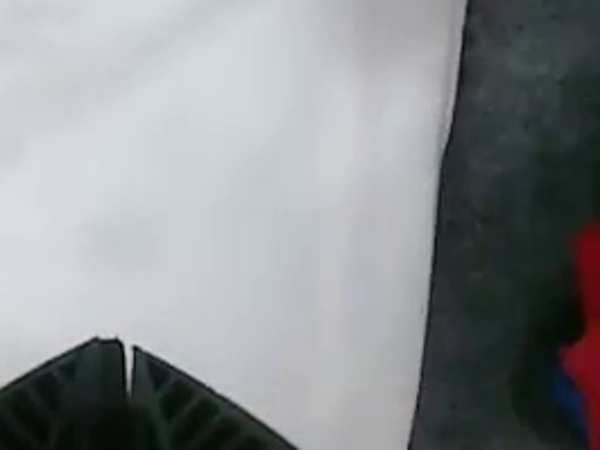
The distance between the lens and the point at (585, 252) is 189 mm.
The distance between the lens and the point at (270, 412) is 217 mm.
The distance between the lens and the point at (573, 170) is 198 mm.
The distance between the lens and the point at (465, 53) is 187 mm.
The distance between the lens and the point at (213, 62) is 183 mm.
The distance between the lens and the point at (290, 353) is 211 mm.
